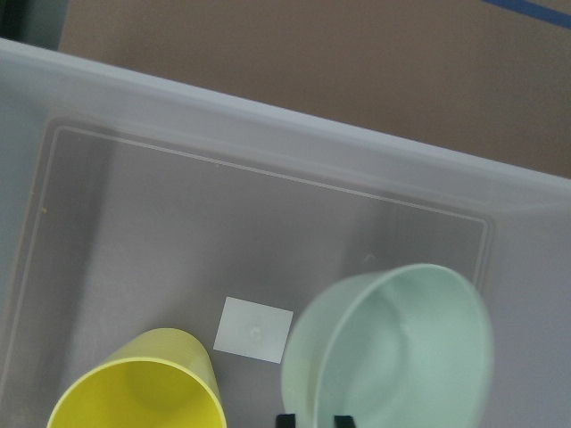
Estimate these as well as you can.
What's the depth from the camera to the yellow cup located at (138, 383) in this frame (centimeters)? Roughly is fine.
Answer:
26
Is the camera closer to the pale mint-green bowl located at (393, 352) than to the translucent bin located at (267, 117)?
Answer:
No
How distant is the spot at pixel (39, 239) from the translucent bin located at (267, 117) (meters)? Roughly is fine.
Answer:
0.17
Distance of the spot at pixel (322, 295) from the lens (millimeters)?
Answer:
272
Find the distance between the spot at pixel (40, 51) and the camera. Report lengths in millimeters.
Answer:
156
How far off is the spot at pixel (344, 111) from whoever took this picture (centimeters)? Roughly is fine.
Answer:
28
